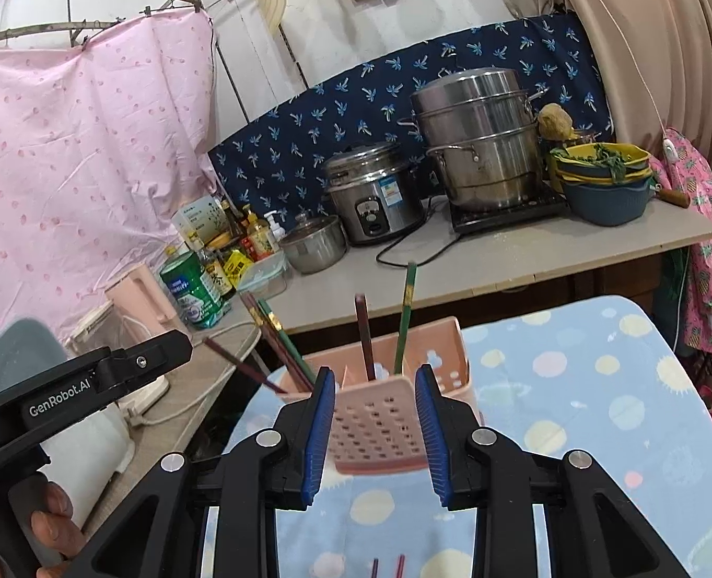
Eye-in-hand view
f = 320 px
Q1. The spot at pixel (245, 69): less than 80 in from camera?
A1. yes

Q2. Of the spot at pixel (305, 292) and the spot at pixel (502, 78), which is a longer way from the camera?
A2. the spot at pixel (305, 292)

Q3. Of the two, the spot at pixel (523, 262) and the spot at pixel (200, 306), which one is farther back?
A3. the spot at pixel (200, 306)

Q4. what depth is the spot at pixel (214, 270) at
A4. 38.0 in

Q5. Is the camera more than 60 in away from the spot at pixel (389, 231)?
A5. no

Q6. How far off is the spot at pixel (214, 270) from the spot at pixel (389, 231)?
A6. 22.0 in

